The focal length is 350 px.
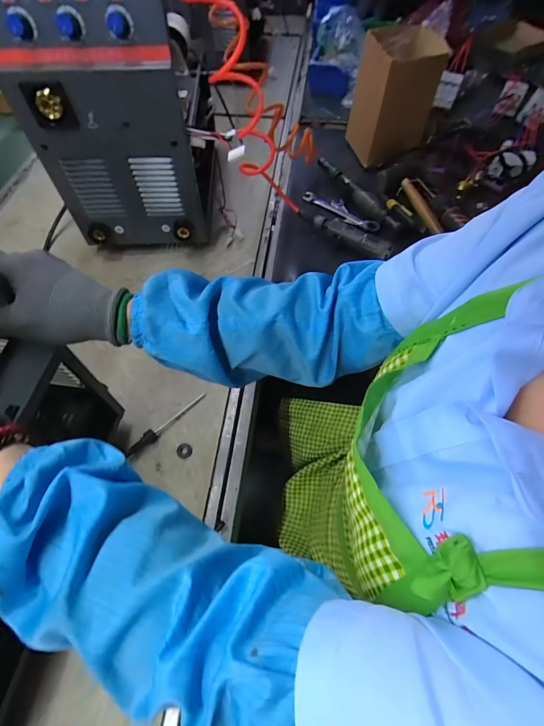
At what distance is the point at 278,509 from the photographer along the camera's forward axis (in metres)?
1.182

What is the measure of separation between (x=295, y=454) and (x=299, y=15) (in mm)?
1585

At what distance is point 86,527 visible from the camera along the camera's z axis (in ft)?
0.706

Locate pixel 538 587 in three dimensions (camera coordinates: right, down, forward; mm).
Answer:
(114, 96, 149)

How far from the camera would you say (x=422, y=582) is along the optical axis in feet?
0.586

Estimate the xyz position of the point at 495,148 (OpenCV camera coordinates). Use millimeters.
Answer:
(545, -521, 858)

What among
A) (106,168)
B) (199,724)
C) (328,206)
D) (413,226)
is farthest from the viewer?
(328,206)

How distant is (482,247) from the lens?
0.842 ft

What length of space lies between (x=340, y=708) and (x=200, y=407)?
1.425ft

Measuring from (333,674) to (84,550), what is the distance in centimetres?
15.3

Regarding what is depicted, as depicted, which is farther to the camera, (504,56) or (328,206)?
(504,56)

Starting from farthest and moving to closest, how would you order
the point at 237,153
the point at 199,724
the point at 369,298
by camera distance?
the point at 237,153, the point at 369,298, the point at 199,724

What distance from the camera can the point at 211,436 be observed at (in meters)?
0.539

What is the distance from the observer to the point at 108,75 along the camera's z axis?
0.478 metres

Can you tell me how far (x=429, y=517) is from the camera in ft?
0.681

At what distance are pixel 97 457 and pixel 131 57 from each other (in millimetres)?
506

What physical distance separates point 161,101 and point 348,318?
0.439 metres

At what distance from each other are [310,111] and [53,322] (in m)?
0.985

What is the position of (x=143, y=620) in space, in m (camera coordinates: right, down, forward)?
(-0.073, 0.148, 0.200)

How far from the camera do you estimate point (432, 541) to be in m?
0.201

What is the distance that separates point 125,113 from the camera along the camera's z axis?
518mm

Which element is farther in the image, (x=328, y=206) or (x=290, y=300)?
(x=328, y=206)

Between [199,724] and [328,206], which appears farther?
[328,206]
